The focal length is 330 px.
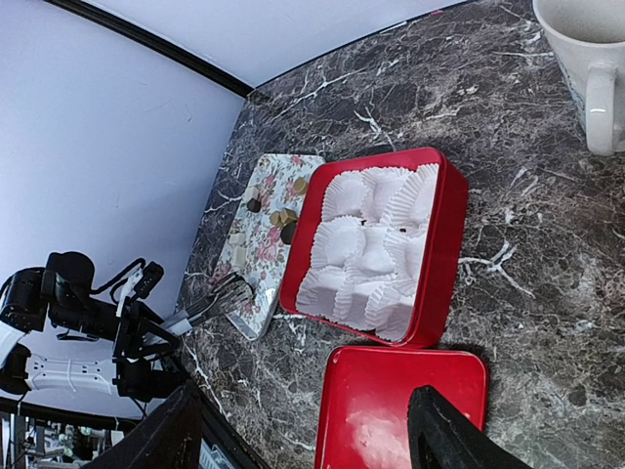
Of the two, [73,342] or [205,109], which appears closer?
[73,342]

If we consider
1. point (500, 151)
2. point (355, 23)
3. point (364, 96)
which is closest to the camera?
point (500, 151)

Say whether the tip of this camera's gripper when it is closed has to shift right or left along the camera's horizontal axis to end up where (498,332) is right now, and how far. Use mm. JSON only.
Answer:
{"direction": "right", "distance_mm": 166}

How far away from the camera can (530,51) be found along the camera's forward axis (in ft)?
0.91

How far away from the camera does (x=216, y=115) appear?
2.836ft

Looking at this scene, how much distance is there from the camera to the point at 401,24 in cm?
48.2

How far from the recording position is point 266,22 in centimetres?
59.9

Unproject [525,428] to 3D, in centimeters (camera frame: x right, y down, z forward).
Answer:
(17.8, 15.5, 19.6)

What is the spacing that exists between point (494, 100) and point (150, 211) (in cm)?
76.5

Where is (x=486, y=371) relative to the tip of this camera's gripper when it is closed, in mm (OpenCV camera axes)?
(152, 62, 140)

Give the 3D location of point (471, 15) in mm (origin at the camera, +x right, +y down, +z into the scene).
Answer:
(232, -303, 353)

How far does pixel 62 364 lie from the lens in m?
0.50

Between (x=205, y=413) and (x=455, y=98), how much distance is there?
2.104 feet

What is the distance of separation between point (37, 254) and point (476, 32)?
93.9cm

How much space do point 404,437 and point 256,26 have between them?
2.468 ft

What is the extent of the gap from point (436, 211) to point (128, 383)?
1.982 ft

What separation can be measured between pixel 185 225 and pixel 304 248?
0.53 metres

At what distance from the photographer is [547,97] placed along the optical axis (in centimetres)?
25.6

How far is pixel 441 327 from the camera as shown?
0.28m

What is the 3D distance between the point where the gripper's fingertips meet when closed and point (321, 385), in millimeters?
308

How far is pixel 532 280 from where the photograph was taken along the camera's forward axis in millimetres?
235

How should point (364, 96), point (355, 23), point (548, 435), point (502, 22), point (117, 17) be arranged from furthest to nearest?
point (117, 17) > point (355, 23) > point (364, 96) > point (502, 22) > point (548, 435)

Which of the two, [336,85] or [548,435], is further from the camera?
[336,85]

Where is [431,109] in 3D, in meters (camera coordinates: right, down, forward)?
(0.157, -0.153, 0.371)

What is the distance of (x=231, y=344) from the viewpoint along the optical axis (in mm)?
546

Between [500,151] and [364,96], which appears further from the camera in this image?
[364,96]

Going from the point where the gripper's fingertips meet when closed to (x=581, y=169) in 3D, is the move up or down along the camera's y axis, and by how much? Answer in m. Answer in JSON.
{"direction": "up", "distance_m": 0.109}
